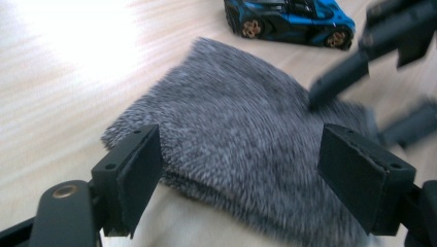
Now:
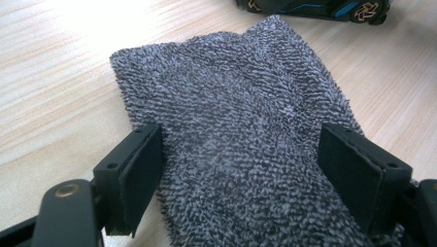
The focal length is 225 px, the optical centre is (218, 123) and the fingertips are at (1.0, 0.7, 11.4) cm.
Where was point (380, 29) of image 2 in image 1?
[348, 53]
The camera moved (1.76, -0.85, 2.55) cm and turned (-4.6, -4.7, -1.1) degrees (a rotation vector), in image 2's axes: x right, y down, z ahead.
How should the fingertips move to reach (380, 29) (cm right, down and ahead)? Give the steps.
Match in image 1: (348, 53)
Lens distortion: small
Corrected for the turn = (348, 53) rotated by (4.6, 4.7, 1.1) degrees = (380, 31)
Disparity in y = 31 - 29 = 2 px, too small to triangulate
Depth ≈ 19.2 cm
Right of the camera ≈ 14.0 cm
Down from the camera ≈ -8.2 cm
Offset = (right, down, depth) - fingertips = (14.0, -8.2, 19.2) - (1.0, 0.7, 11.4) = (13.0, -8.9, 7.8) cm
Is that point where the fingertips would close? no
